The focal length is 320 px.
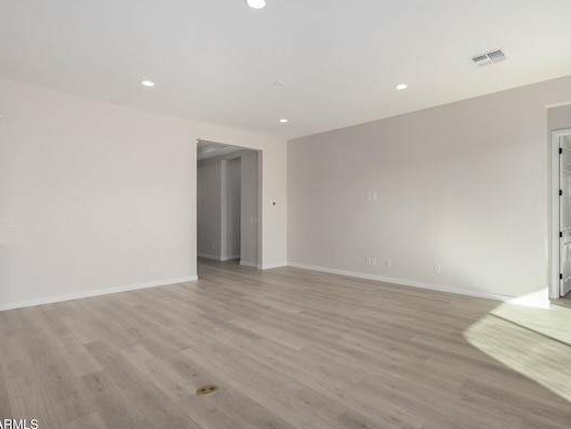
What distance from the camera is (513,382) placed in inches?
90.3

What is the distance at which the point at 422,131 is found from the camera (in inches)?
209

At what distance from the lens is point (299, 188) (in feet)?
24.8

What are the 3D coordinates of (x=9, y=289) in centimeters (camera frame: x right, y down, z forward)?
(-356, 97, 455)

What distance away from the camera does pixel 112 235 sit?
539 centimetres

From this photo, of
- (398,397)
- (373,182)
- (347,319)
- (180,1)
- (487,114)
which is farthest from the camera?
(373,182)

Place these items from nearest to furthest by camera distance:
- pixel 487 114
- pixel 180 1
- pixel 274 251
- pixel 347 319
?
1. pixel 180 1
2. pixel 347 319
3. pixel 487 114
4. pixel 274 251

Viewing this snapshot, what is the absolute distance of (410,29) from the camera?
114 inches

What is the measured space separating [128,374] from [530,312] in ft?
14.8

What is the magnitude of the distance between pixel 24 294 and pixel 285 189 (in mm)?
5064

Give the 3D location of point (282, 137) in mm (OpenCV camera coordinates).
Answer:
(-46, -1797, 7609)

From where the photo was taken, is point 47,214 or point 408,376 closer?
point 408,376

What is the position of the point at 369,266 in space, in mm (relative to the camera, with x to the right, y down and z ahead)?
(1645, 990, 6149)

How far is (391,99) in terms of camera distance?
4827 mm

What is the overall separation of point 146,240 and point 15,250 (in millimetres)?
1649

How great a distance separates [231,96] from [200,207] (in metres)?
5.61

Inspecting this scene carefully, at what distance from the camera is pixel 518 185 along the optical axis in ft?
14.0

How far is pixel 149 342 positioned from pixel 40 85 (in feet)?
12.7

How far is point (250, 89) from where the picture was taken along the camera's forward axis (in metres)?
4.54

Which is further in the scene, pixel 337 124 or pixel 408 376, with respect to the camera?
pixel 337 124

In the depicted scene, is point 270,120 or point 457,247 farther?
point 270,120

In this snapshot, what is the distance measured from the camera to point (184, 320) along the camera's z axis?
12.9 ft

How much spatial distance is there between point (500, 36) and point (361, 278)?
4446 mm
